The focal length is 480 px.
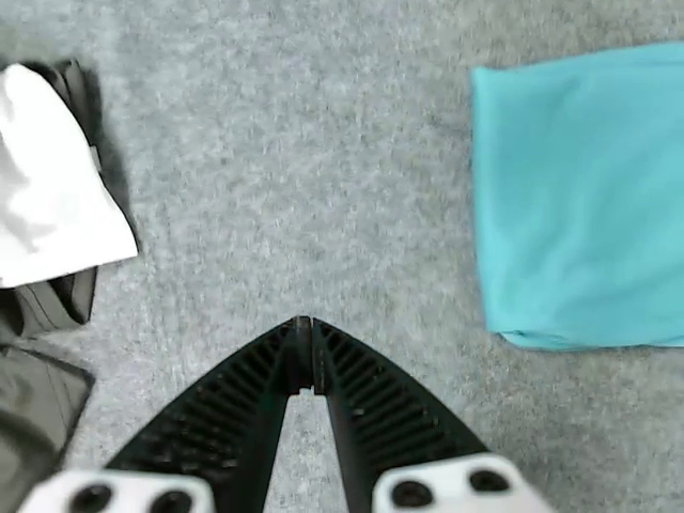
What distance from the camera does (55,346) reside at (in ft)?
0.928

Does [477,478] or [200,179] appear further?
[200,179]

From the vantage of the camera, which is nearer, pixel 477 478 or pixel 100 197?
pixel 477 478

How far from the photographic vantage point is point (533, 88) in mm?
265

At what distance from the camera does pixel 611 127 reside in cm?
26.3

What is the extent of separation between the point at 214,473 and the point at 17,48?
0.995ft

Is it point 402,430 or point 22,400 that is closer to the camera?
point 402,430

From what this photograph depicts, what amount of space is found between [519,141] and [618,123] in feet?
0.172

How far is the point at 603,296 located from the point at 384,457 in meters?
0.231

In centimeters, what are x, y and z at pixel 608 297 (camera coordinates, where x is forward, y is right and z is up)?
(26.6, 15.2, -2.5)

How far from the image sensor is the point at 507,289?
26.8cm

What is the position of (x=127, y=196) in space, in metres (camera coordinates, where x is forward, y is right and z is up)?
(0.280, -0.115, 0.032)

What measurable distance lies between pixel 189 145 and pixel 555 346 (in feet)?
0.762

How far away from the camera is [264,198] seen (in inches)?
10.82

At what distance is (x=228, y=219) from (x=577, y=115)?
0.655 feet

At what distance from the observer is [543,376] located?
0.270 metres

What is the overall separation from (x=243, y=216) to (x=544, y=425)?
20.4cm

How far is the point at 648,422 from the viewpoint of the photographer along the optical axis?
0.266 meters

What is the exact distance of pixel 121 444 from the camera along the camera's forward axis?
0.930 ft

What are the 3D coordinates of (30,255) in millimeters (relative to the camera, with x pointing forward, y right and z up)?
(268, -163, -2)

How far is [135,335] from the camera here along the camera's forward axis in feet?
0.922
